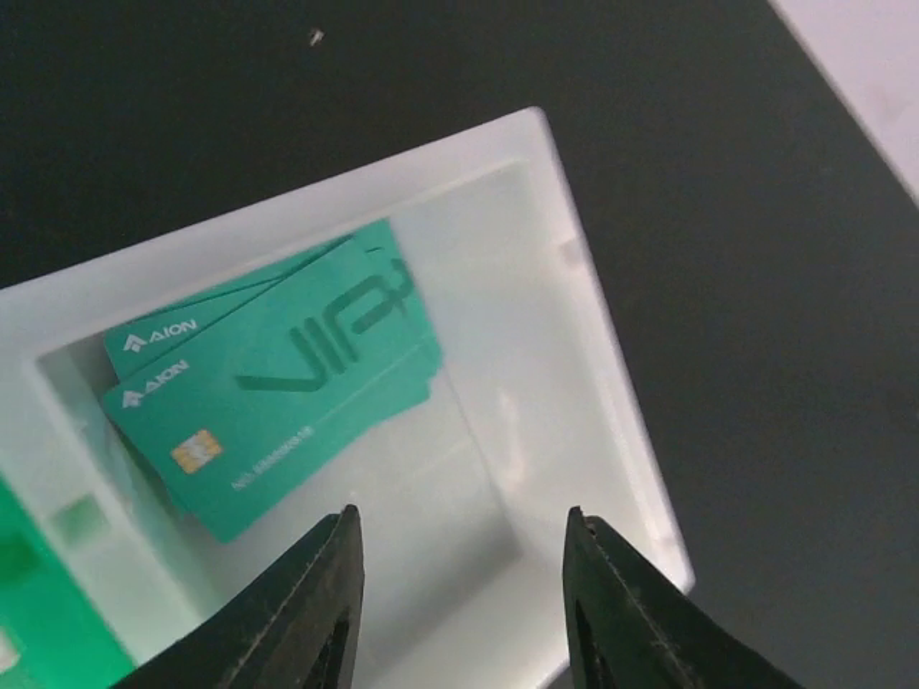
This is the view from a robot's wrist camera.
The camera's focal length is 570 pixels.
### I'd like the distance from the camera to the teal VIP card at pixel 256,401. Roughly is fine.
7 inches

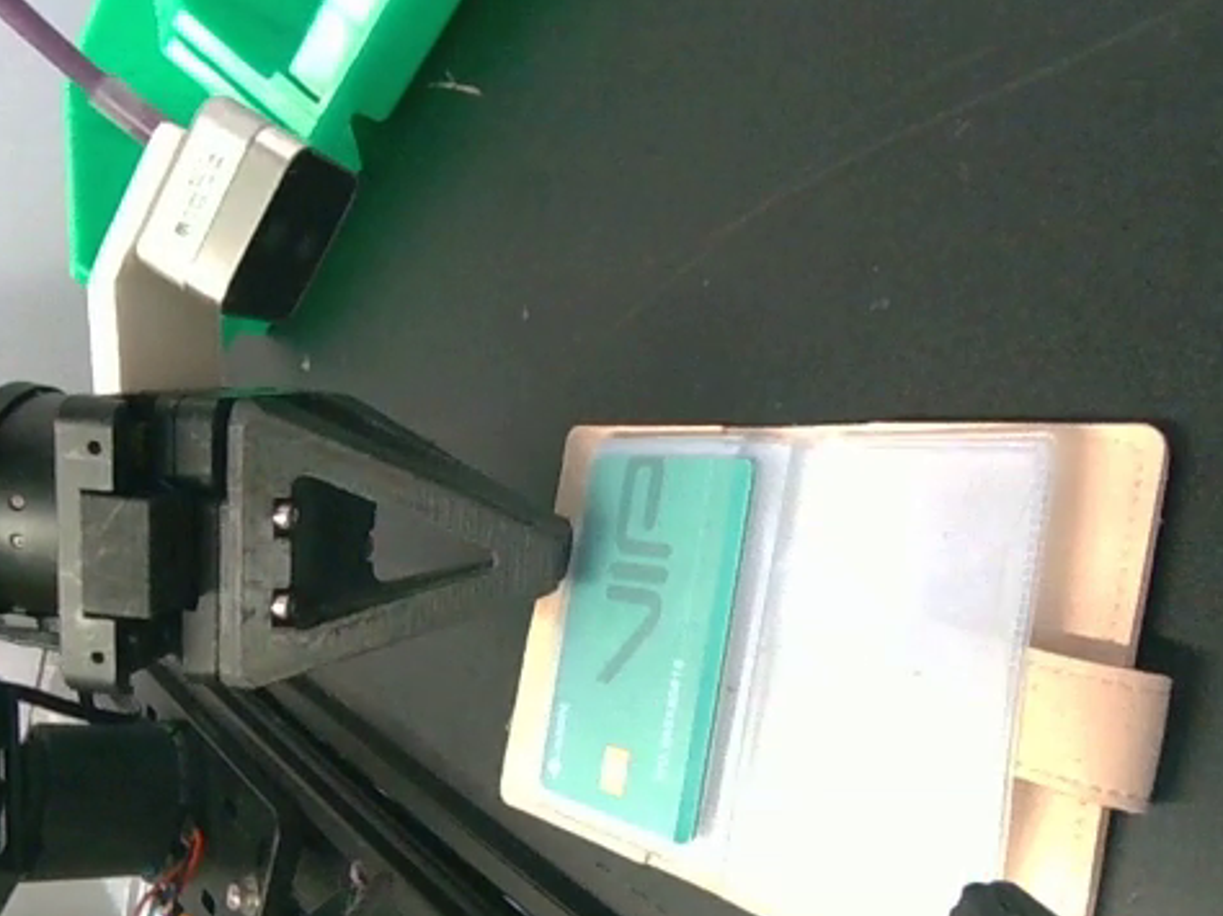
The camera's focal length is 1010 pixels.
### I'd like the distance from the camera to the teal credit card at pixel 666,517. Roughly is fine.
9 inches

